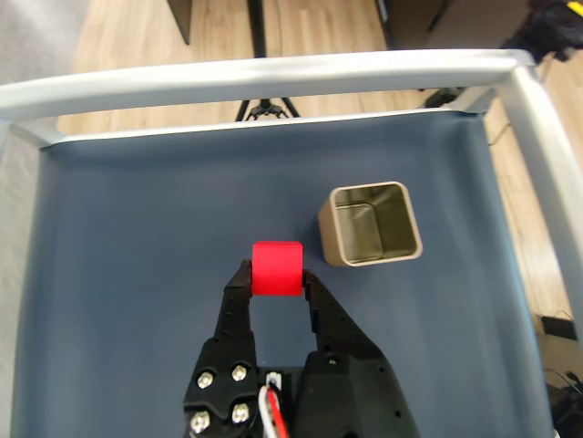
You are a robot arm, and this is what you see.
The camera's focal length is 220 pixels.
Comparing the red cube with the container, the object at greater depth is the container.
